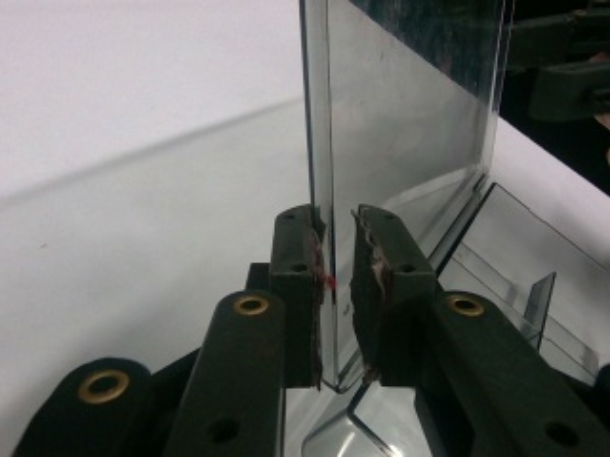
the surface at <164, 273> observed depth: 17 cm
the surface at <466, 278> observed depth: 24 cm
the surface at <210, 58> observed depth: 29 cm
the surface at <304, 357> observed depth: 8 cm
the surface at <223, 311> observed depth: 7 cm
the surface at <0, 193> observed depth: 16 cm
